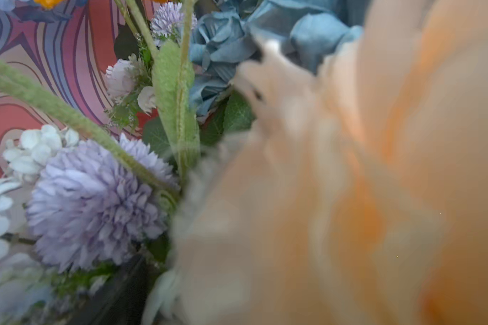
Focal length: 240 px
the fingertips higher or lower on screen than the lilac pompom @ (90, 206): lower
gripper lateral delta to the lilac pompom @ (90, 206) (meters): 0.06 to the left
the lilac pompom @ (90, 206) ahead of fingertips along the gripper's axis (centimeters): 2
